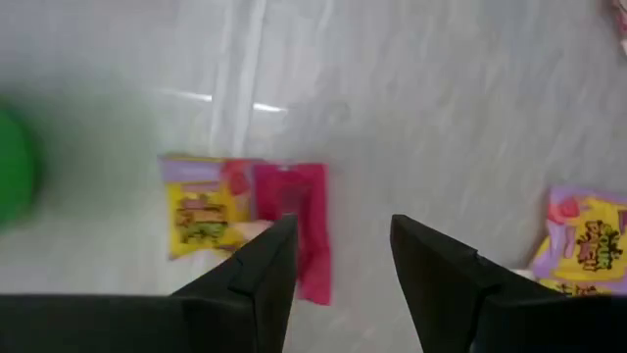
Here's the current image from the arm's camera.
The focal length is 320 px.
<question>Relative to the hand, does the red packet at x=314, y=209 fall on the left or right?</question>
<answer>left</answer>
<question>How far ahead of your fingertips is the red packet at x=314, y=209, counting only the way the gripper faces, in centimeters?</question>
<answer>11.7</answer>
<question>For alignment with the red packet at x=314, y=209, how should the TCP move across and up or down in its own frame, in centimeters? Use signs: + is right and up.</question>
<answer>(-1.1, -4.5)</answer>
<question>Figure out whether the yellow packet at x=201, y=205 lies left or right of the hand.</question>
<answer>left</answer>
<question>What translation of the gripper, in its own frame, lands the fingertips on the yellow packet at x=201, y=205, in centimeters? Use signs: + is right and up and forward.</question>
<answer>(-8.9, -3.5, 10.2)</answer>
